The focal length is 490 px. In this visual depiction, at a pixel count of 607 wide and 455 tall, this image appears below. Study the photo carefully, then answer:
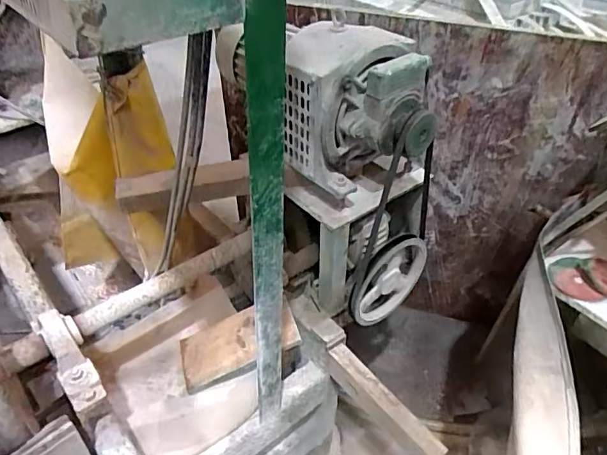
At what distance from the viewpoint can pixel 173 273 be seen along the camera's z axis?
0.884 m

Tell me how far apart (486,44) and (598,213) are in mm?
418

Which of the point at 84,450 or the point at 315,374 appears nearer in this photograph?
the point at 84,450

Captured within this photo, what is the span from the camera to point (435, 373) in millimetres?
1456

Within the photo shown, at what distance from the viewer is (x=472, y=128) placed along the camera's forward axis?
111.2 centimetres

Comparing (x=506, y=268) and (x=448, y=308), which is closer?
(x=506, y=268)

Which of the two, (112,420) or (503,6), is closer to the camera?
(112,420)

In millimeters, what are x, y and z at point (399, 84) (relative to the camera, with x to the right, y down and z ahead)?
(149, -222, 768)

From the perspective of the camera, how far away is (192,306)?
1.116 meters

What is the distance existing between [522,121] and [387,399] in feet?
2.132

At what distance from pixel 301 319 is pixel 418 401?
0.636m

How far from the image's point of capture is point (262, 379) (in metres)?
0.853

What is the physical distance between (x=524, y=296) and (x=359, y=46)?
49.6cm

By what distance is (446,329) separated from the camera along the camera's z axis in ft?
5.276

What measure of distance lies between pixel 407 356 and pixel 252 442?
0.709m

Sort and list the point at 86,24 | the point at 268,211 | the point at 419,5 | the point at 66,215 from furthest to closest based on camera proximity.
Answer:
the point at 419,5
the point at 66,215
the point at 268,211
the point at 86,24

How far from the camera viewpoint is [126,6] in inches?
15.57

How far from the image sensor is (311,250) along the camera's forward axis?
3.142 feet

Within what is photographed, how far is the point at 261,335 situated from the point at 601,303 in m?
0.543

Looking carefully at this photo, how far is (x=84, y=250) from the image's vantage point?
1.393 meters

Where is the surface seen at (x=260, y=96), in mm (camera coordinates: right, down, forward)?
(-45, -137, 516)

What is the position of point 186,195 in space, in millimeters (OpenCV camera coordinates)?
(-179, -48, 757)

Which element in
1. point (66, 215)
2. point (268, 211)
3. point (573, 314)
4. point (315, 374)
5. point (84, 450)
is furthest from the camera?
point (66, 215)
